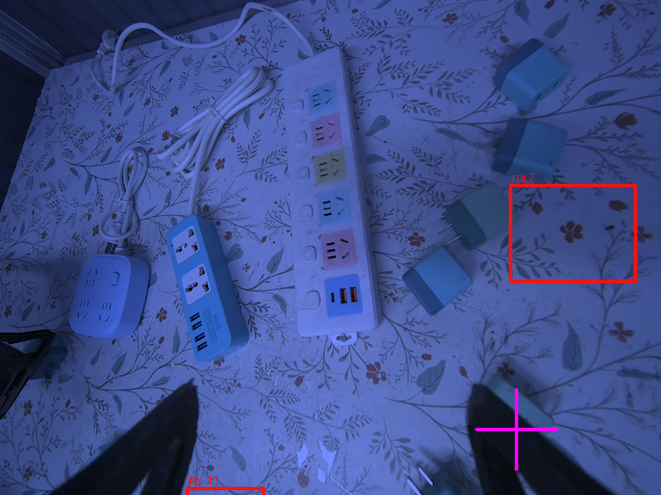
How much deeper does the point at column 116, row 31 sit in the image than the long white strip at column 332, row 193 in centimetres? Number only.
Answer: 25.9
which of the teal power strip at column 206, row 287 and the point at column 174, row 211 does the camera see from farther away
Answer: point at column 174, row 211
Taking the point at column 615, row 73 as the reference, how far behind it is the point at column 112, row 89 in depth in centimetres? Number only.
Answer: 22.9
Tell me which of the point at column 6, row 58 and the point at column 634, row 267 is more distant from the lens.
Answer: point at column 6, row 58
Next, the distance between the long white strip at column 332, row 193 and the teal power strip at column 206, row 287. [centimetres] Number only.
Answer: 17.2
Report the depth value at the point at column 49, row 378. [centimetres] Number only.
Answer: 40.5
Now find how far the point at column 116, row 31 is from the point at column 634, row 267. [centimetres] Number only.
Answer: 84.7
